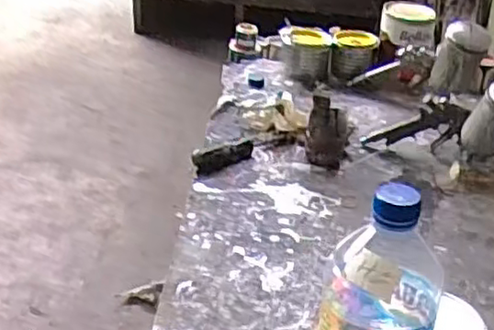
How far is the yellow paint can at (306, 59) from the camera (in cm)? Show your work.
Endpoints: (306, 27), (306, 84)
Real size ~ 11.7 cm
Size in the image = 84 - 27 = 57 px
Focal length ~ 670 px
Distance = focal length * real size / size in the image = 670 * 11.7 / 57 = 137.5 cm
